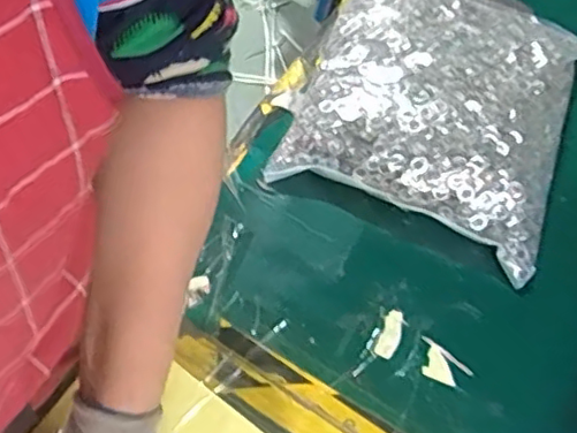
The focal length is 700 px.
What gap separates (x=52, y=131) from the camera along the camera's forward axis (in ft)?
0.800

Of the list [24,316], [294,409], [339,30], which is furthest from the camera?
[339,30]

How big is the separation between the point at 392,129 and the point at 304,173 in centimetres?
8.6

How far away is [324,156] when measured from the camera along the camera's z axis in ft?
2.027

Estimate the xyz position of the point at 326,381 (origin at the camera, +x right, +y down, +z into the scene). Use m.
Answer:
(0.028, 0.132, 0.571)

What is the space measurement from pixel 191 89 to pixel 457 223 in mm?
328

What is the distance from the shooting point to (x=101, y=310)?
37.7 cm

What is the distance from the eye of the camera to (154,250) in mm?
381

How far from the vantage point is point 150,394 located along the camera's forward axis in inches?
14.84

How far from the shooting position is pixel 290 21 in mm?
1602

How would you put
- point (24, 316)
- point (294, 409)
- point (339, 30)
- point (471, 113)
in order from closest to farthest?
point (24, 316) < point (294, 409) < point (471, 113) < point (339, 30)

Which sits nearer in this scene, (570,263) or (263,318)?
(263,318)

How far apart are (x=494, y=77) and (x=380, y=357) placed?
26.7 centimetres

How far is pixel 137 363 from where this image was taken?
37.4cm

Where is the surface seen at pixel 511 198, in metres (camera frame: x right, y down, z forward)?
(0.183, -0.015, 0.620)

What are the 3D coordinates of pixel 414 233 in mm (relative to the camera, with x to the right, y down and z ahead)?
(107, 14, 639)

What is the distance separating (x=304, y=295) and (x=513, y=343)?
172 mm

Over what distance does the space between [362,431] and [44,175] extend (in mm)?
386

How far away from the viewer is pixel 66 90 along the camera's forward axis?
0.785ft

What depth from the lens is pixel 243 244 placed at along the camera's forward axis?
1.987ft

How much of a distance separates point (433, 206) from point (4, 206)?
443 mm

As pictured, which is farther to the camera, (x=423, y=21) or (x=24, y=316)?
(x=423, y=21)

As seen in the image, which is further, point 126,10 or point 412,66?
point 412,66
